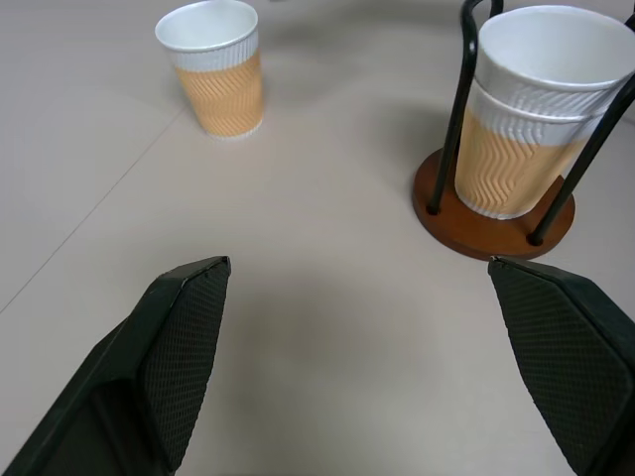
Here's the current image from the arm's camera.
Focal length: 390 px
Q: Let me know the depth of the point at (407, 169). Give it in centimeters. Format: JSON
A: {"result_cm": 29.7}
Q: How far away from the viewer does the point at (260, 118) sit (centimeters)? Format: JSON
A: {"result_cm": 33.9}
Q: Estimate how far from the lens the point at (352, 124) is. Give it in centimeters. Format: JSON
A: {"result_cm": 33.0}
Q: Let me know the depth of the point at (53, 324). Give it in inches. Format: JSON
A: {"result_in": 9.6}
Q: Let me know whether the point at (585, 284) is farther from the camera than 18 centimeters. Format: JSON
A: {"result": false}
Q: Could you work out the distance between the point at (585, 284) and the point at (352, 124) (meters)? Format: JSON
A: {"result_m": 0.277}
